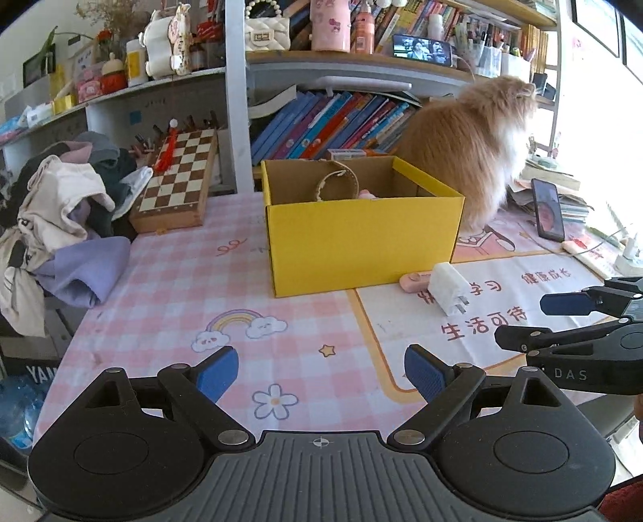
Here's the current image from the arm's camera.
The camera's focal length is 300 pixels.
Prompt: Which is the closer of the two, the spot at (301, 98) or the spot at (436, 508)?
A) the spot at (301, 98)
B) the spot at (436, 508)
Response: B

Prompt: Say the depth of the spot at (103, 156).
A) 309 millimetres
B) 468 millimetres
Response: B

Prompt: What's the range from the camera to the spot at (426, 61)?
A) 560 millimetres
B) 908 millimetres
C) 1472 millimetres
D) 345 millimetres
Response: A

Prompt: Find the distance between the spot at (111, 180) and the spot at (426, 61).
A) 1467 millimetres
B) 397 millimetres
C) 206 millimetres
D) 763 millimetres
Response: D

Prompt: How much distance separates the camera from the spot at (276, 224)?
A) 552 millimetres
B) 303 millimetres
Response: B

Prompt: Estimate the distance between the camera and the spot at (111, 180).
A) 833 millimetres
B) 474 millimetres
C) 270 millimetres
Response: B

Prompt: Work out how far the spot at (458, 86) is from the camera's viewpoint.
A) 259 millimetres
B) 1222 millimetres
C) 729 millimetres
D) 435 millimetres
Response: C

